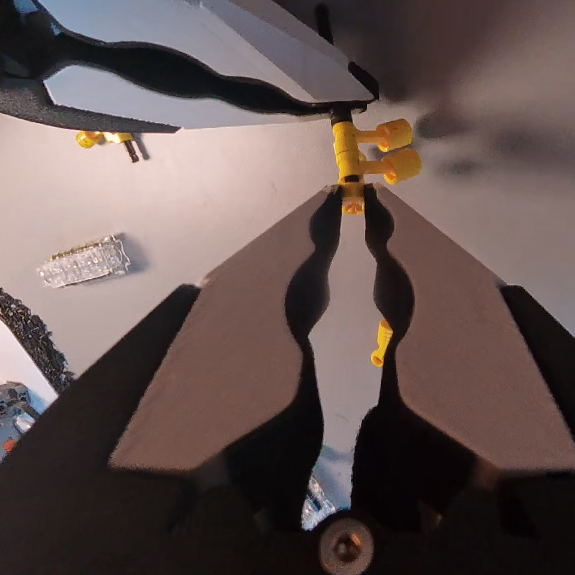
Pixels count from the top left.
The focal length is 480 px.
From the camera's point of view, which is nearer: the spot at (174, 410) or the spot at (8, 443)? The spot at (174, 410)
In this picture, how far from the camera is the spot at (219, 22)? 4.9 in
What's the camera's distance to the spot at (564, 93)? 5.2 in
